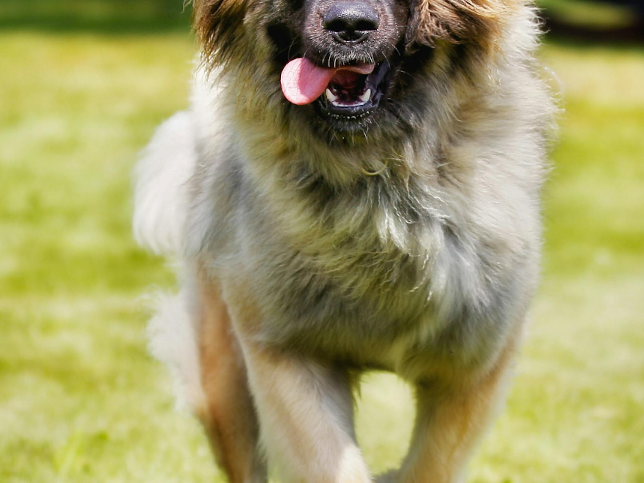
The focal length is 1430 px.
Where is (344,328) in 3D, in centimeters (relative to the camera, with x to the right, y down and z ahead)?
(6, 25, 412)

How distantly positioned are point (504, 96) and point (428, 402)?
96 centimetres

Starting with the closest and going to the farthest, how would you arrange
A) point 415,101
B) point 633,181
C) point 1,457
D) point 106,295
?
point 415,101, point 1,457, point 106,295, point 633,181

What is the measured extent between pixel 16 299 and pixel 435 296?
197 inches

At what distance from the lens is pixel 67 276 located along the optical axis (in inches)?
358

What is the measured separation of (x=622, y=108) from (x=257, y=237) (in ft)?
32.7

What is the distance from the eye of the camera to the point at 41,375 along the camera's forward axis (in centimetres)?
725

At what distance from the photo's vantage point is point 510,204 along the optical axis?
414cm

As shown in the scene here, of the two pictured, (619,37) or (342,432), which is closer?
(342,432)

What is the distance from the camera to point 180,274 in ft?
16.5

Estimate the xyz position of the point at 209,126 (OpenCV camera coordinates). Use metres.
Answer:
(-0.36, -0.37, 4.63)

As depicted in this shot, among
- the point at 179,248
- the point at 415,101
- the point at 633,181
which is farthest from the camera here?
the point at 633,181

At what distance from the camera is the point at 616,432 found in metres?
6.57

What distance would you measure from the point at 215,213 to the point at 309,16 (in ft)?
2.68

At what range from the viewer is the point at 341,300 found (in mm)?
4078

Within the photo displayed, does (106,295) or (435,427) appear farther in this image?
(106,295)

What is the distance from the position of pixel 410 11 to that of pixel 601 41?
13.8 m

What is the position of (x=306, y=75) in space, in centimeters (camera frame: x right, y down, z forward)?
(-4, -45, 389)

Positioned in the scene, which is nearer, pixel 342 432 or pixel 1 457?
pixel 342 432

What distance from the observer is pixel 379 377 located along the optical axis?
296 inches

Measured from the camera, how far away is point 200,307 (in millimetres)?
4809

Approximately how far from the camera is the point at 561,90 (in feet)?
15.5

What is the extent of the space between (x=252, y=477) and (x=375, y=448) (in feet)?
5.68
